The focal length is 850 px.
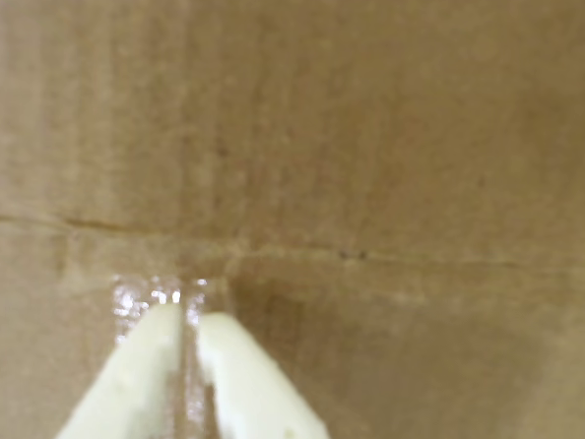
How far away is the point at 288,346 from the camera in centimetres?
8.7

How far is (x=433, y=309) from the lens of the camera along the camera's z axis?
8.7cm

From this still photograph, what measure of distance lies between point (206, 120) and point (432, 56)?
0.88 inches

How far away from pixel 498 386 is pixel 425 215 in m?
0.021

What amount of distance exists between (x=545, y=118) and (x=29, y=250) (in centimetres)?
5.2

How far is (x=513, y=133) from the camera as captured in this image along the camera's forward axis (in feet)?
0.273

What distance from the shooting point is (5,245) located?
8.2 centimetres

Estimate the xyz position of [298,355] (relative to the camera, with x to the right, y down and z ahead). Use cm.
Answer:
(0.1, 1.4, 8.7)

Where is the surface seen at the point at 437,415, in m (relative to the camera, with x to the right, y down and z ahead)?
(0.015, 0.021, 0.090)

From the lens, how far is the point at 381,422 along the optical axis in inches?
3.54

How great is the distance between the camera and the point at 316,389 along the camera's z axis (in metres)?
0.090

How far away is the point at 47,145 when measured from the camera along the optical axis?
8.0 centimetres

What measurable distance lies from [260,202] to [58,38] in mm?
24

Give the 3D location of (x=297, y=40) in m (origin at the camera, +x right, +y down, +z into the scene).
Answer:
(0.001, -0.017, 0.079)

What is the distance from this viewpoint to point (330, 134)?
0.268 ft

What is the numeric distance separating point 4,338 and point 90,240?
0.043 feet

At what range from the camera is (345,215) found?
3.30 inches
